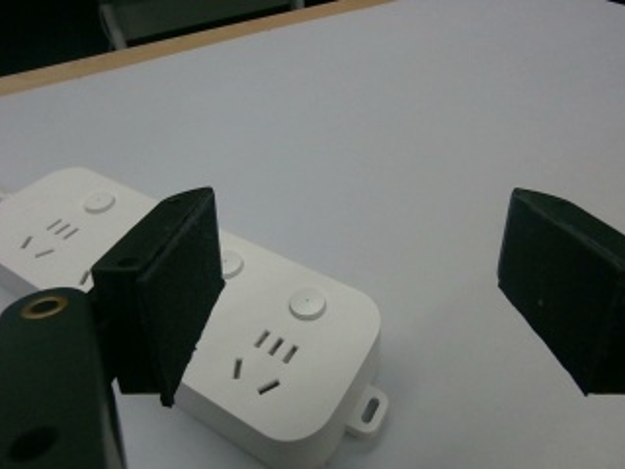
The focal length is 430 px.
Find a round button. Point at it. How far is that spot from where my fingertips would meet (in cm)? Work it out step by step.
Where the fingertips would meet: pixel (368, 242), depth ≈ 11.2 cm
Round button: pixel (307, 301), depth ≈ 17.1 cm
Forward = object depth − fingertip depth = 17.1 − 11.2 = 5.9 cm
Right of the fingertips ≈ -1.9 cm
Down from the fingertips ≈ 2.5 cm
Distance = √(forward² + right² + down²) = √(5.9² + (-1.9)² + 2.5²) = 6.7 cm
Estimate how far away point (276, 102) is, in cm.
35.9
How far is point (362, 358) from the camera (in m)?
0.156
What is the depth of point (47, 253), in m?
0.192
